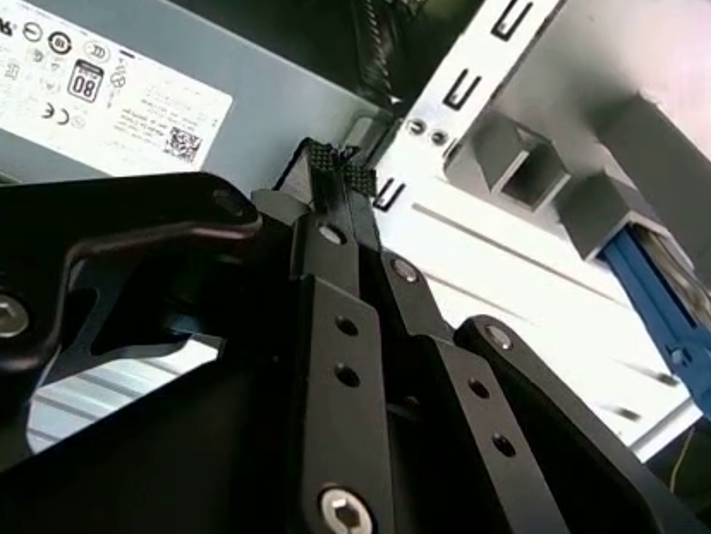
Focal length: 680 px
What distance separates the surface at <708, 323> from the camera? 31.5 cm
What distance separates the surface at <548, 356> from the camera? 48.3 cm
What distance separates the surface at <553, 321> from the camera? 46.7 cm
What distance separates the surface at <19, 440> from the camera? 7.0 cm
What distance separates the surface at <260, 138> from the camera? 20.7 cm
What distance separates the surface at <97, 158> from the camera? 20.8 cm
